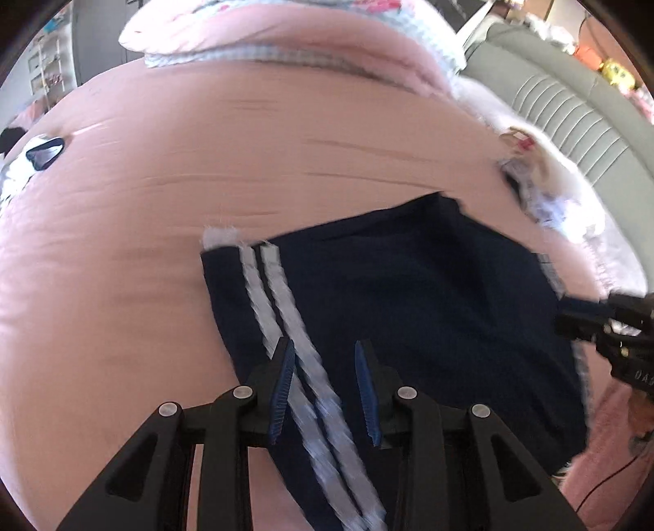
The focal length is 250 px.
Q1. Tell me by how much the spot at column 452, row 215 is farther from the camera than the spot at column 362, row 454.
A1. 10.0 centimetres.

Q2. is the spot at column 214, row 144 further away than 11 centimetres from cam
A2. Yes.

Q3. I'm wondering how far the spot at column 144, row 239 is from the spot at column 452, row 215.
A3. 27.7 centimetres.

Q4. Let me check the distance from the spot at column 161, row 208 to the spot at column 306, row 458.
A4. 21.8 centimetres.

